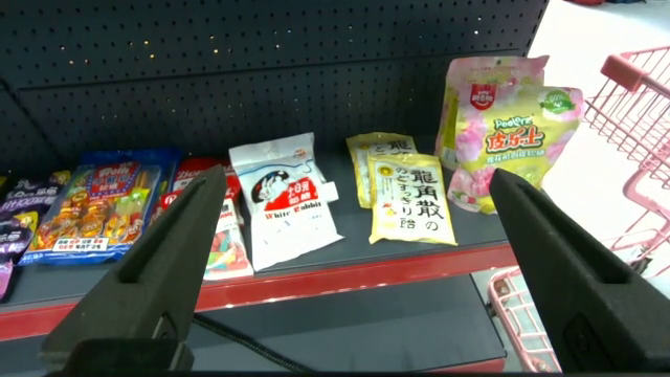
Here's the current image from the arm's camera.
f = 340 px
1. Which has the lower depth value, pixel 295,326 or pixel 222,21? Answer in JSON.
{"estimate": "pixel 222,21"}
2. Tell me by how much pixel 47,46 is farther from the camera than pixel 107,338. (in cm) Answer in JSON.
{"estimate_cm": 43.4}
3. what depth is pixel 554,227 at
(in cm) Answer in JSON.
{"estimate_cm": 9.8}
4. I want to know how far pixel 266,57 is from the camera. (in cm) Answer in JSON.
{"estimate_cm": 55.6}
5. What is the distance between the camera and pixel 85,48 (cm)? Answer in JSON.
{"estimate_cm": 50.7}
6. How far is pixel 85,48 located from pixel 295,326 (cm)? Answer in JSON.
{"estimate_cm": 67.6}
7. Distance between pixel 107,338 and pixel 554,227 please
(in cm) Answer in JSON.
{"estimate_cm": 11.2}
